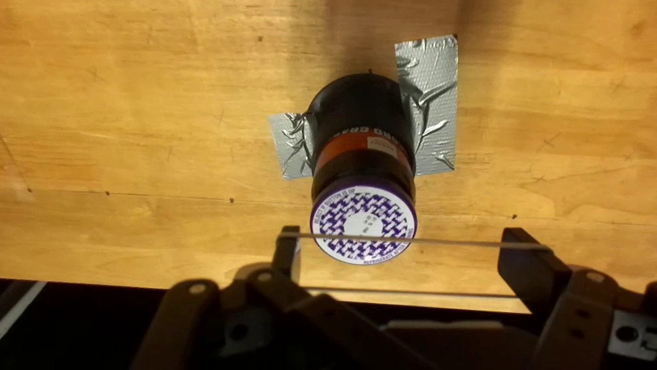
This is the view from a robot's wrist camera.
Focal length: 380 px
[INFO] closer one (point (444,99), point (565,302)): point (565,302)
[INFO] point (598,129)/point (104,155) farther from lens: point (104,155)
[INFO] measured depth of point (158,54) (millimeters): 316
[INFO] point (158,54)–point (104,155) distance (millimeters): 129
